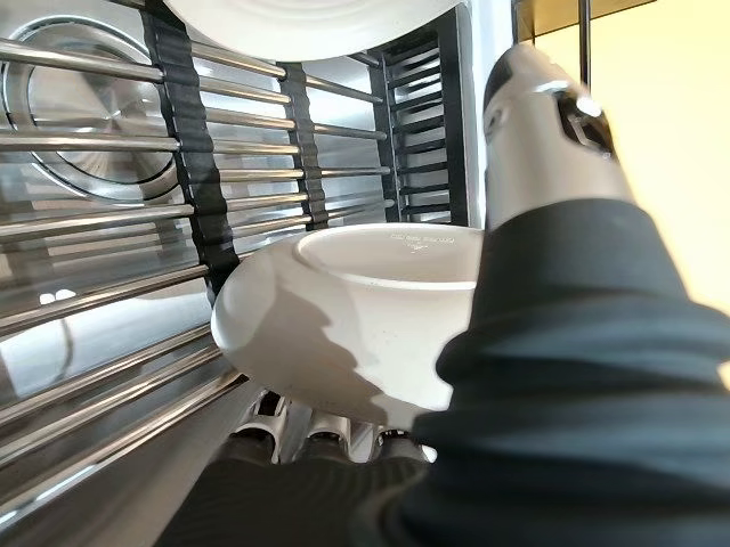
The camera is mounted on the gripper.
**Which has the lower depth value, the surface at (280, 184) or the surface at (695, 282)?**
The surface at (280, 184).

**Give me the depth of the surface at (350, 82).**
About 30.1 centimeters.

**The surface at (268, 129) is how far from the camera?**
About 22.5 centimeters.

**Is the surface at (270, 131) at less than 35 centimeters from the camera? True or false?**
True.

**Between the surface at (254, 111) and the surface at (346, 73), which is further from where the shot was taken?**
The surface at (346, 73).

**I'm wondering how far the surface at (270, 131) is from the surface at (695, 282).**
About 40.6 centimeters.

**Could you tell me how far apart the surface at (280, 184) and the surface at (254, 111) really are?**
About 4.6 centimeters.

